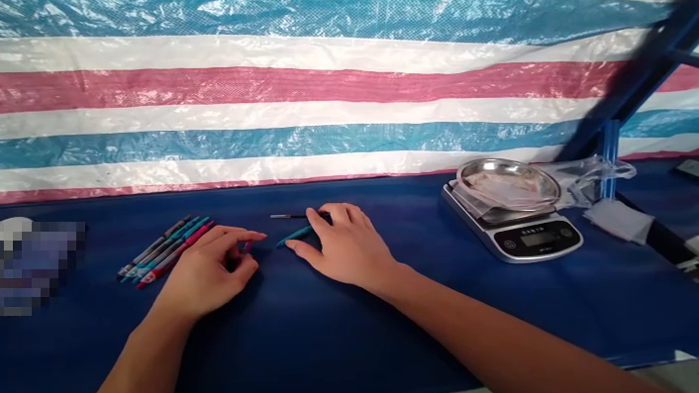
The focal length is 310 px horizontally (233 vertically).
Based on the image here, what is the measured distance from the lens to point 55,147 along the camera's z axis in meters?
0.484

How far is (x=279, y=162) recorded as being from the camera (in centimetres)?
56.0

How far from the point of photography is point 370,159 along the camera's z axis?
1.891 feet

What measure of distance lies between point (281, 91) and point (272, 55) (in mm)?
73

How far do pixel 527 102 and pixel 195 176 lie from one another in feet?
1.969

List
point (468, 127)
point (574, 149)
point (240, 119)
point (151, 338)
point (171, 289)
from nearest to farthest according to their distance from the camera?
point (151, 338), point (171, 289), point (240, 119), point (468, 127), point (574, 149)

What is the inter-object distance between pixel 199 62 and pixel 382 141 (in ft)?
1.084

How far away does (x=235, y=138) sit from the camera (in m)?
0.517

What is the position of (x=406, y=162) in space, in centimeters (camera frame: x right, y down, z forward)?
(10.8, -8.6, 58.5)

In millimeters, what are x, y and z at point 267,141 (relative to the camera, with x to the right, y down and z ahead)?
(-143, -128, 526)

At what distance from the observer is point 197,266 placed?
1.214 ft

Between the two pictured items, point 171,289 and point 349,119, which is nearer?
point 171,289

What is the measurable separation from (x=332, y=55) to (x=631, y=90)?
46.2cm

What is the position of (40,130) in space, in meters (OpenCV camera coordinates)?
(-0.485, -0.136, 0.459)

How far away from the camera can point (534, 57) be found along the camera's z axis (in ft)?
1.431

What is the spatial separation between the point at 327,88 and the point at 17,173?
0.558m

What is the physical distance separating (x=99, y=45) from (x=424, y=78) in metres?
0.439

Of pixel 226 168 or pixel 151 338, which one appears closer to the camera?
pixel 151 338

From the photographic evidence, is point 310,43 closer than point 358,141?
Yes

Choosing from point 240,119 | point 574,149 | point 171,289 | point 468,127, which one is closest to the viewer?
point 171,289

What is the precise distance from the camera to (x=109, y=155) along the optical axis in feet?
1.681

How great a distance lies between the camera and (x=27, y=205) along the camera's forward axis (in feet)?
1.821

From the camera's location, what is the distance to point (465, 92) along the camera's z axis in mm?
478
